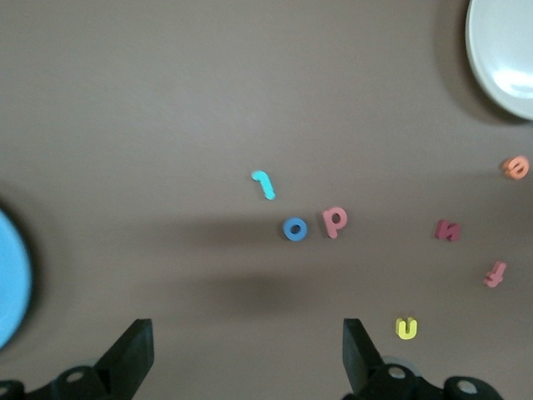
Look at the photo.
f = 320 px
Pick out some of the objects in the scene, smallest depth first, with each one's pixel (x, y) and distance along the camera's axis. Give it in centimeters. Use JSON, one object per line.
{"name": "blue plate", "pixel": [15, 265], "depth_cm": 30.4}
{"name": "blue letter o", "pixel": [292, 222], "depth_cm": 34.8}
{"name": "white plate", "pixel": [499, 33], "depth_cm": 35.2}
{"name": "pink letter p", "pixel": [331, 227], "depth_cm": 35.4}
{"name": "red letter n", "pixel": [445, 229], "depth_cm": 37.1}
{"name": "orange plastic letter", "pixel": [515, 168], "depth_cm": 37.8}
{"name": "yellow letter u", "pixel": [407, 330], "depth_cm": 38.6}

